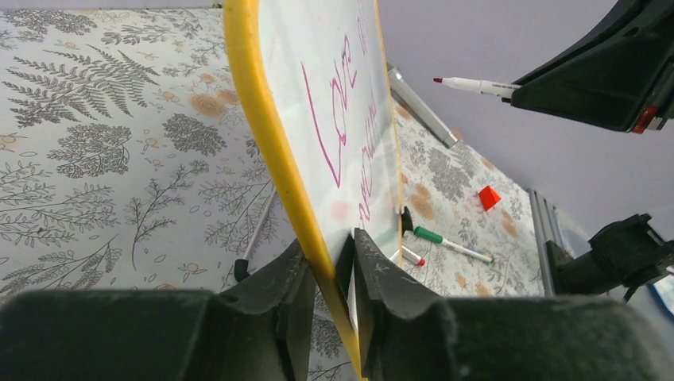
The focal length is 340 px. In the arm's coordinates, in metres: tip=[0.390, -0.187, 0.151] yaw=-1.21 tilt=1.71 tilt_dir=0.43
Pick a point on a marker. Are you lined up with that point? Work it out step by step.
Marker: pixel (490, 87)
Spot straight below the gripper: (333, 237)
Offset right in the image ≈ 0.102 m
Offset up in the image ≈ 0.148 m
Image right, in the arm's axes = (cos(yaw), sin(yaw)) = (cos(-1.21), sin(-1.21)) = (0.353, -0.936)
Image up, in the arm's axes = (-sin(yaw), cos(yaw)) = (0.936, 0.353)
Move = offset right * image right + offset up * image up = 0.102 * (0.353, -0.936) + 0.148 * (0.936, 0.353) = (0.175, -0.043) m
Target = tip + move = (0.390, -0.187) + (0.175, -0.043) = (0.565, -0.230) m
Distance to move = sqrt(0.175^2 + (-0.043)^2) = 0.180 m
Lined up (within 0.02 m)? 0.180 >= 0.02, so no
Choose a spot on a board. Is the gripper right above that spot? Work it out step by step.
Board: pixel (305, 47)
Spot straight below the gripper: (333, 237)
Offset right in the image ≈ -0.044 m
Offset up in the image ≈ 0.017 m
Image right, in the arm's axes = (cos(yaw), sin(yaw)) = (cos(-1.21), sin(-1.21)) = (0.353, -0.936)
Image up, in the arm's axes = (-sin(yaw), cos(yaw)) = (0.936, 0.353)
Move = offset right * image right + offset up * image up = -0.044 * (0.353, -0.936) + 0.017 * (0.936, 0.353) = (0.000, 0.047) m
Target = tip + move = (0.390, -0.187) + (0.000, 0.047) = (0.390, -0.140) m
Distance to move = sqrt(0.000^2 + 0.047^2) = 0.047 m
Lined up (within 0.02 m)? 0.047 >= 0.02, so no
